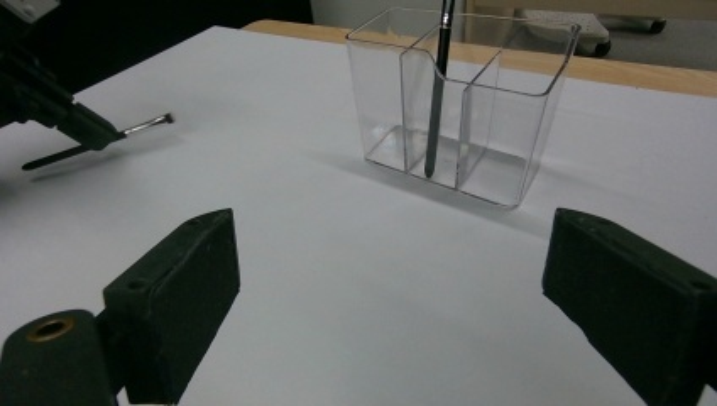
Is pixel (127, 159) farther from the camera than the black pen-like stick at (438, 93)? Yes.
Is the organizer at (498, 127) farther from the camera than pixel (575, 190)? No.
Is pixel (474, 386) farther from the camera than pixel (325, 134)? No.
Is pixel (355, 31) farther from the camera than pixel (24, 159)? No.
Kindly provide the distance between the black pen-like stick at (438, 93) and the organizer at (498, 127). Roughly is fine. Approx. 0.04m.
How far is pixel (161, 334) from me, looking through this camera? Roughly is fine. Approx. 0.06m.
